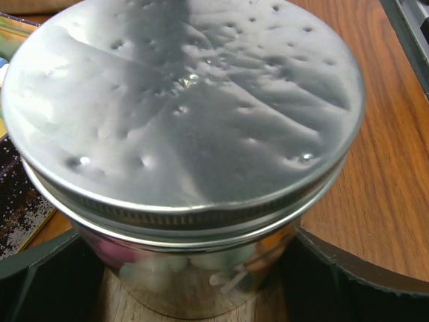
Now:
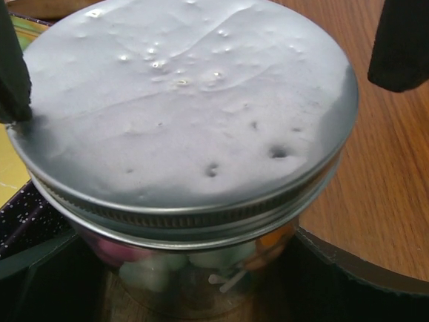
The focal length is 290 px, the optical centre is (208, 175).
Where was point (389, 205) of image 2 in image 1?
[345, 192]
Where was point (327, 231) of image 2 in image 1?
hidden
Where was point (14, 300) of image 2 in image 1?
on the gripper
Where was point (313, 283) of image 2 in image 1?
on the gripper
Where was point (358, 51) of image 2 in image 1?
hidden
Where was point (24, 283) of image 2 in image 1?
on the gripper
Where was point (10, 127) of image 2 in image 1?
moved
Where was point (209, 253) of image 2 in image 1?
on the gripper
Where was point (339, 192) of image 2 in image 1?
hidden
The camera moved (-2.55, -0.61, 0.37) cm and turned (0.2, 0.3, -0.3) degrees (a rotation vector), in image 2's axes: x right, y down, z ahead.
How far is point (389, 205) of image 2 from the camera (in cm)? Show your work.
Same point in image 1: (345, 192)
Lens distortion: small
Corrected for the turn = (345, 192) rotated by (-0.2, -0.3, 0.3) degrees = (343, 194)
Parallax in x = 343 − 389 = -46 px
Pixels from centre = 343 − 208 = 135 px
Depth = (focal length × move right − pixels from centre × move ahead) / parallax = (290 × (-2.55) − 135 × 0.37) / (-46) = (-739.5 − 49.95) / (-46) = -789.45 / (-46) = 17.2 cm
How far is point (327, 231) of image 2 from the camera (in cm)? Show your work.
Same point in image 1: hidden, so can't triangulate
Depth ≈ 15.6 cm
